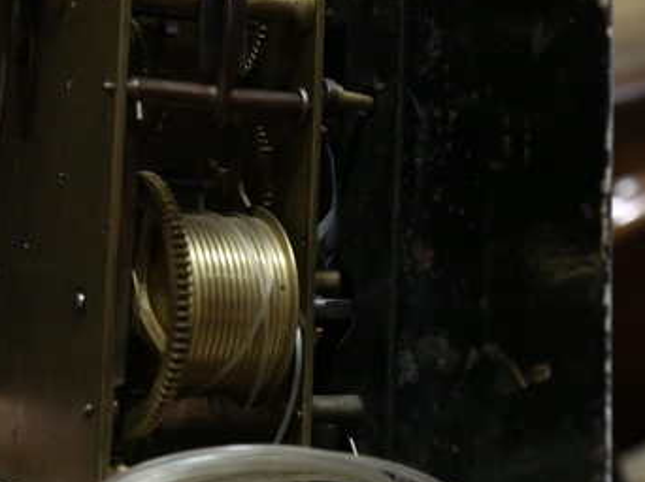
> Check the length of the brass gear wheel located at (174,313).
0.075 m.
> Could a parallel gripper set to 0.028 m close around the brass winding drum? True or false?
False.
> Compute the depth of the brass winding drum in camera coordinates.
0.498 m.
